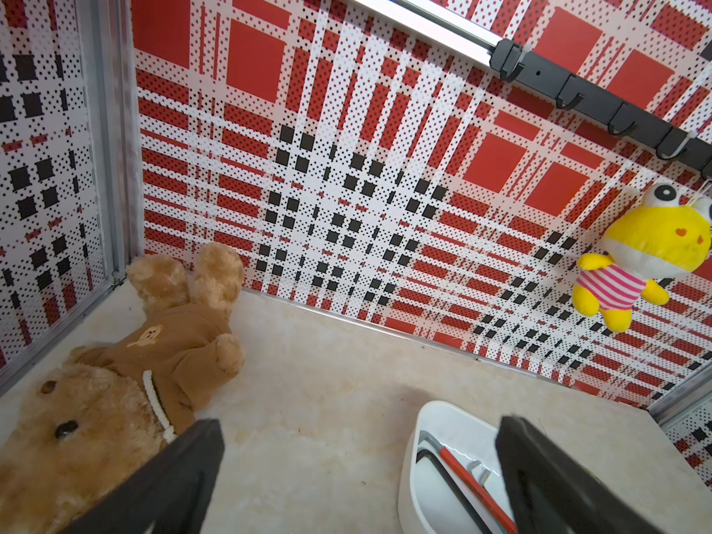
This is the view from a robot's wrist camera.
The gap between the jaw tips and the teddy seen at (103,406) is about 27.2 centimeters.
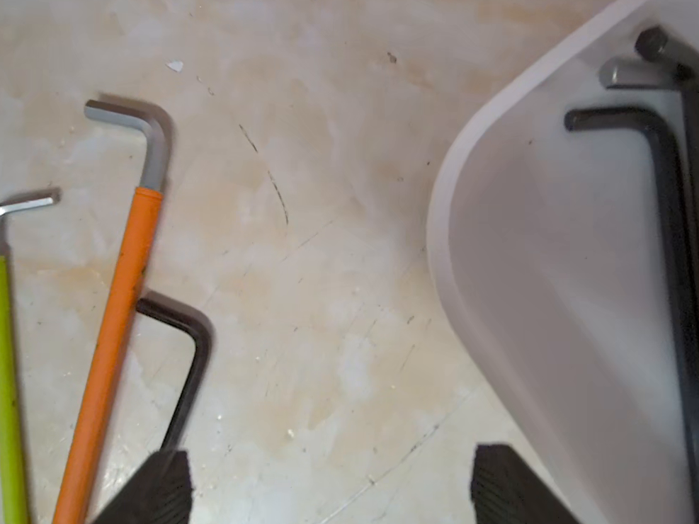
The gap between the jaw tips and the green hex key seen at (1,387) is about 17.6 centimeters.
